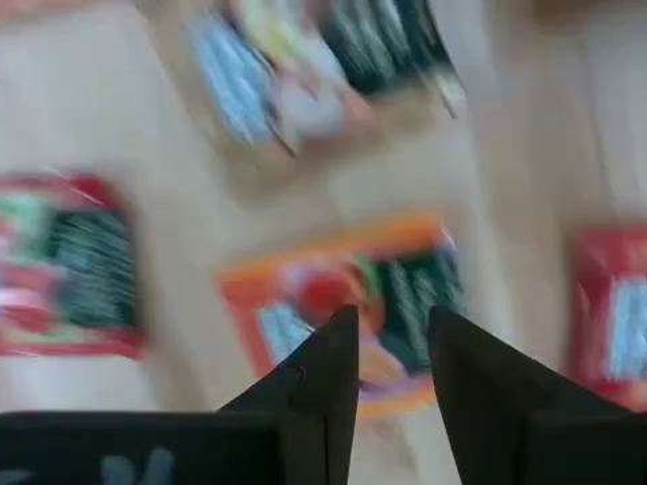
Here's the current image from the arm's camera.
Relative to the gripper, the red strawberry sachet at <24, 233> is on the left.
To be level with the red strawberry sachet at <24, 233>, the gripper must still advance 1.6 inches.
